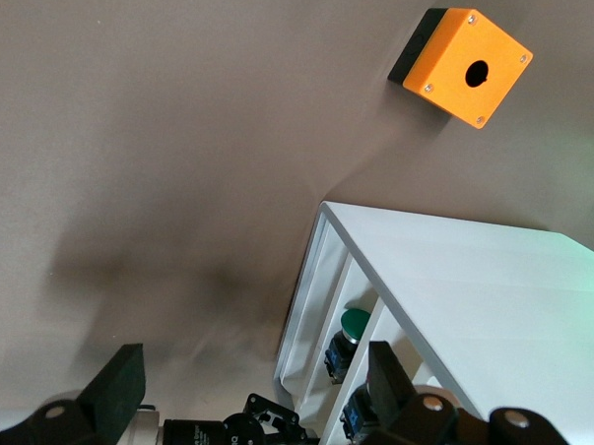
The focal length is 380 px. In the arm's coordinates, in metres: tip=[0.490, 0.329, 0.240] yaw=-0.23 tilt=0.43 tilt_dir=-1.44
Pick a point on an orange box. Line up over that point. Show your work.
Orange box: at (462, 66)
Going straight down, the gripper lands at: (227, 152)
Gap right in the image ≈ 0.193 m
Gap up in the image ≈ 0.082 m
Image right, in the arm's axes = (cos(yaw), sin(yaw)) = (cos(-0.23), sin(-0.23)) = (0.974, -0.228)
Image up, in the arm's axes = (-sin(yaw), cos(yaw)) = (0.228, 0.974)
Move = gap right · image right + gap up · image up = 0.193 · (0.974, -0.228) + 0.082 · (0.228, 0.974) = (0.207, 0.036) m
Goal = tip + move = (0.490, 0.329) + (0.207, 0.036) = (0.697, 0.365) m
Distance to move = √(0.207² + 0.036²) = 0.210 m
Lined up to begin with (within 0.02 m)? 0.210 ≥ 0.02, so no
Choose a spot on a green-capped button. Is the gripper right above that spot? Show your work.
Green-capped button: at (355, 322)
Going straight down, the gripper lands at: (227, 152)
Gap right in the image ≈ 0.108 m
Gap up in the image ≈ -0.144 m
Image right, in the arm's axes = (cos(yaw), sin(yaw)) = (cos(-0.23), sin(-0.23)) = (0.974, -0.228)
Image up, in the arm's axes = (-sin(yaw), cos(yaw)) = (0.228, 0.974)
Move = gap right · image right + gap up · image up = 0.108 · (0.974, -0.228) + (-0.144) · (0.228, 0.974) = (0.072, -0.165) m
Goal = tip + move = (0.490, 0.329) + (0.072, -0.165) = (0.562, 0.164) m
Distance to move = √(0.072² + (-0.165)²) = 0.180 m
Lined up (within 0.02 m)? 0.180 ≥ 0.02, so no
